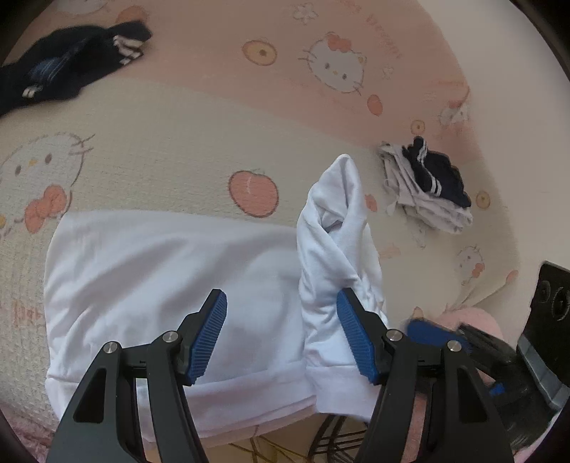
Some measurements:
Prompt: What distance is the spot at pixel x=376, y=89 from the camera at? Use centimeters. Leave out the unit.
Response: 46.0

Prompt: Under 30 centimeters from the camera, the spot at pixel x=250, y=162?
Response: Yes

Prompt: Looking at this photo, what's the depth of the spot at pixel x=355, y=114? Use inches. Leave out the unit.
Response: 17.8

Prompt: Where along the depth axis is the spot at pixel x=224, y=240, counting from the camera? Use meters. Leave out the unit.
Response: 0.175

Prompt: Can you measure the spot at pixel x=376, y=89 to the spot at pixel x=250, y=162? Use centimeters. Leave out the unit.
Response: 48.5

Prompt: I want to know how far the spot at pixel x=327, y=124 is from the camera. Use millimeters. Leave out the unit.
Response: 356

